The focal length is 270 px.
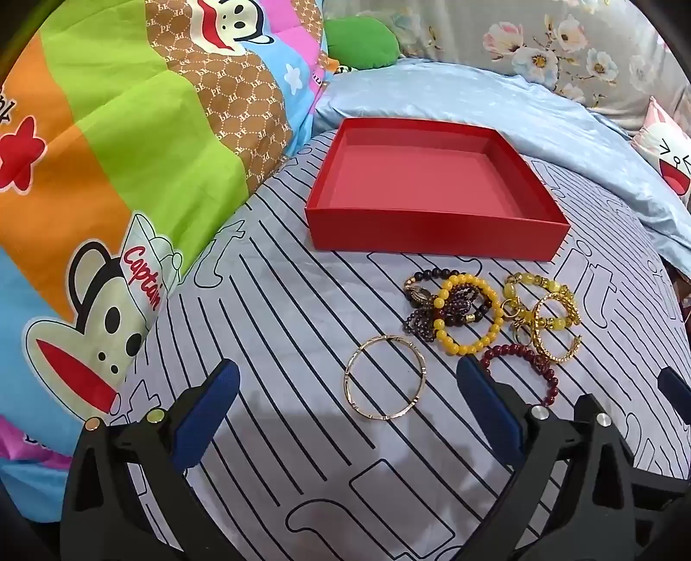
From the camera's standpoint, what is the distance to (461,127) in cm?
33.3

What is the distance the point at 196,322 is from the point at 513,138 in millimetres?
541

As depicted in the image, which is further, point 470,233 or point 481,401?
point 470,233

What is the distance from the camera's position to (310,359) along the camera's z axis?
18.6 centimetres

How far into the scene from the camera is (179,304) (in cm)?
22.3

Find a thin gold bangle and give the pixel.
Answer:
(386, 378)

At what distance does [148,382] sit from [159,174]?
0.219 metres

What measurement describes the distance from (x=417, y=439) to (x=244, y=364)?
13.5 centimetres

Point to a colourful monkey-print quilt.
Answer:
(108, 173)

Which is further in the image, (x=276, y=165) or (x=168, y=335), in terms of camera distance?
(x=276, y=165)

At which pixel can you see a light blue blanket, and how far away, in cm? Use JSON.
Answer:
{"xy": [496, 104], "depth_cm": 46.4}

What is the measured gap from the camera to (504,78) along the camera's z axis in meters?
0.690

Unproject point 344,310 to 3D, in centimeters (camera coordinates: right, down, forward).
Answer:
(0.0, 2.3, 20.8)

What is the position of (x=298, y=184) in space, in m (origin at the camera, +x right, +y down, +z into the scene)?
(-0.059, -0.123, 0.321)

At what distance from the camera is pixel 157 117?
196mm

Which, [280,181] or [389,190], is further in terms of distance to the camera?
[280,181]

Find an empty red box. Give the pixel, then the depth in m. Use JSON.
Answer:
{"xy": [435, 231], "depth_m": 0.211}

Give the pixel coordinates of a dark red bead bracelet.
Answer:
(524, 365)

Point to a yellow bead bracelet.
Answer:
(468, 320)

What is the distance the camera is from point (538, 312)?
17.0cm

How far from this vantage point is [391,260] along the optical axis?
0.764 ft

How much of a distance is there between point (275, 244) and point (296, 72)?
0.361 meters

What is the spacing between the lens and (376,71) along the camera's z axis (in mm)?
703
